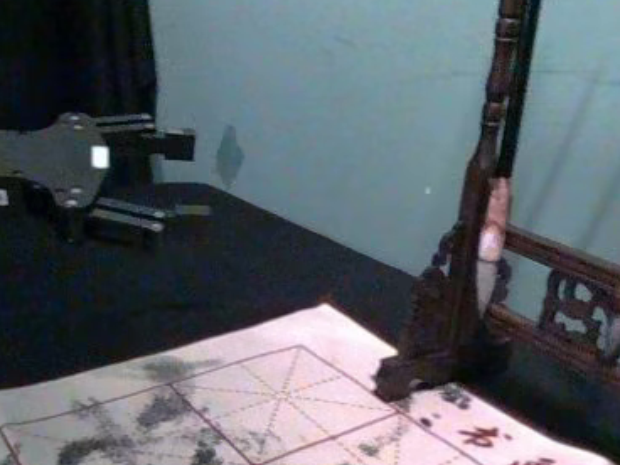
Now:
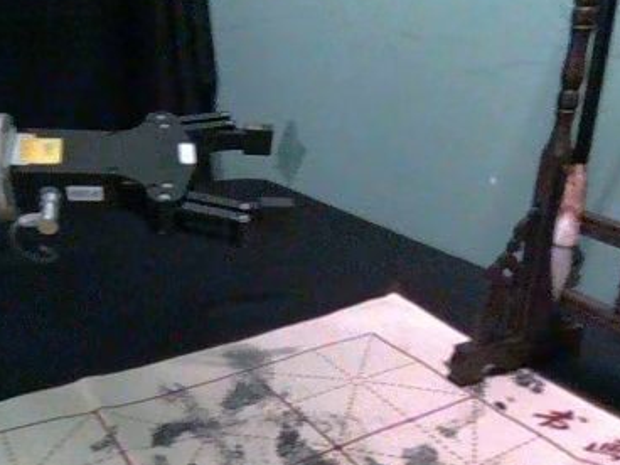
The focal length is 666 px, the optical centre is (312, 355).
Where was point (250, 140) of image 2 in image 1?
[170, 144]
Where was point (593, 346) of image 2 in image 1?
[520, 361]
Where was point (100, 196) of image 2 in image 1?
[3, 200]
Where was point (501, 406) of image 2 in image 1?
[426, 423]
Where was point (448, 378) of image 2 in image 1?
[375, 393]
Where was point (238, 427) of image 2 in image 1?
[152, 445]
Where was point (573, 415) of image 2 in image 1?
[498, 432]
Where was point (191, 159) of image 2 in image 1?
[103, 163]
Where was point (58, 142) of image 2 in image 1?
out of view
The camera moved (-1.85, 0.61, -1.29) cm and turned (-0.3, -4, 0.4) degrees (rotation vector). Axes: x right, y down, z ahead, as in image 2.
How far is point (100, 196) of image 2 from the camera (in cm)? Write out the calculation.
In image 1: (3, 200)
Lens distortion: small
With the camera's turn undone = (3, 200) rotated by (0.3, 4, -0.4) degrees = (56, 203)
Parallax in x = 56 - 100 = -44 px
Pixels from centre = 56 - 312 = -256 px
Depth = (focal length * move right - pixels from centre * move ahead) / parallax = (666 * (-1.85) - (-256) * (-1.29)) / (-44) = (-1232.1 - 330.24) / (-44) = -1562.34 / (-44) = 35.5 cm
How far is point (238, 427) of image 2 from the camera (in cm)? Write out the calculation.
In image 1: (152, 445)
Lens distortion: small
With the camera's turn undone = (152, 445) rotated by (0.3, 4, -0.4) degrees = (201, 441)
Parallax in x = 201 - 238 = -37 px
Pixels from centre = 201 - 312 = -111 px
Depth = (focal length * move right - pixels from centre * move ahead) / parallax = (666 * (-1.85) - (-111) * (-1.29)) / (-37) = (-1232.1 - 143.19) / (-37) = -1375.29 / (-37) = 37.2 cm
